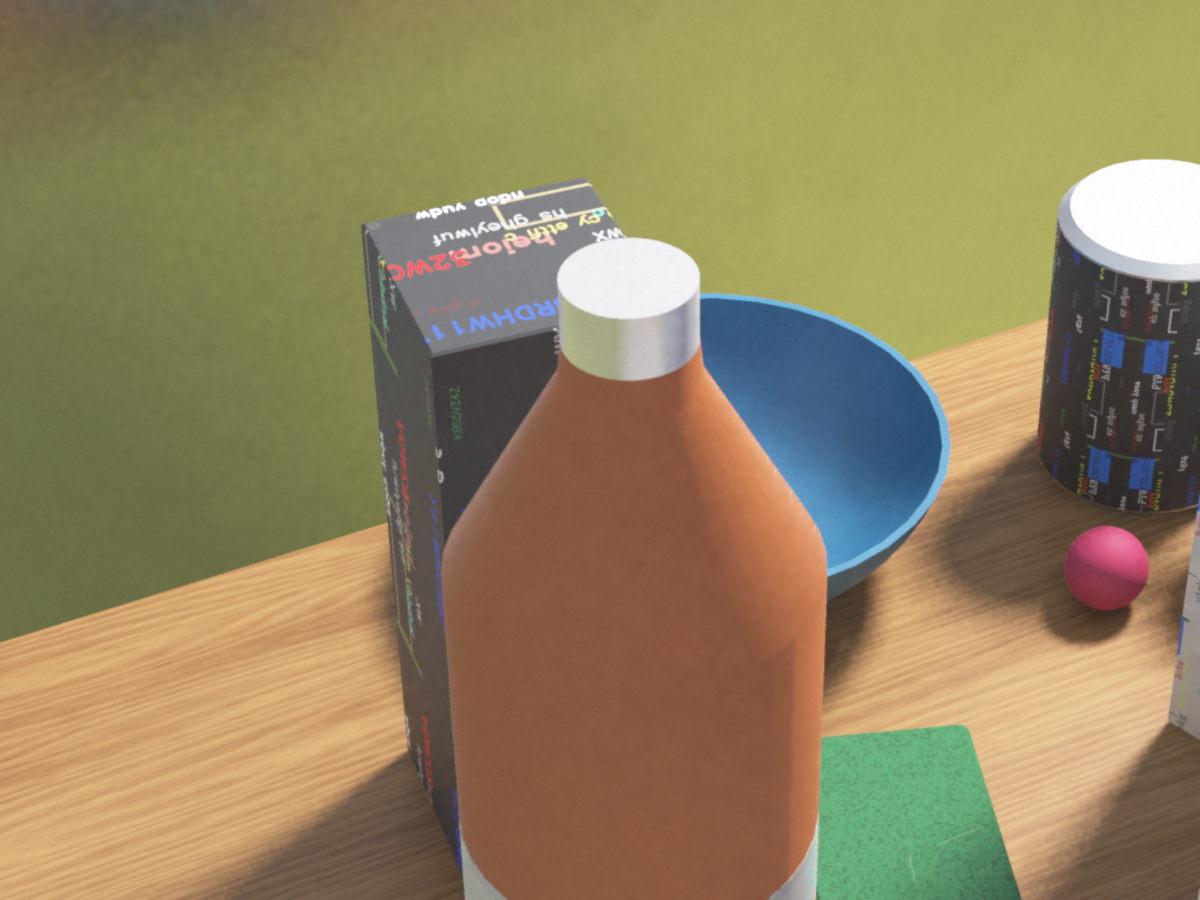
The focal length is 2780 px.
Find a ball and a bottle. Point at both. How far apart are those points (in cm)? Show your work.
Ball: pixel (1106, 568), depth ≈ 94.9 cm
Bottle: pixel (635, 622), depth ≈ 59.7 cm
Gap in the image plane ≈ 16.5 cm
Depth gap = 94.9 - 59.7 = 35.2 cm
Straight-line distance = sqrt(gap in the image plane^2 + depth gap^2) = sqrt(16.5^2 + 35.2^2) = 38.9 cm
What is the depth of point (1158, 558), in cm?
98.9
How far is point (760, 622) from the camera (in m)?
0.606
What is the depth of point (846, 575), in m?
0.916
